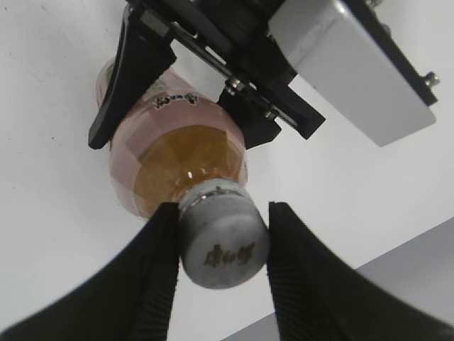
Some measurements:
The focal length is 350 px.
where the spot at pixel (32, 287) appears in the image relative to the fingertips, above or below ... below
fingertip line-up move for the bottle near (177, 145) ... 18 mm to the left and 21 mm up
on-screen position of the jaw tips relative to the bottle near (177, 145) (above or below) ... below
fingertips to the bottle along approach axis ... 27 mm
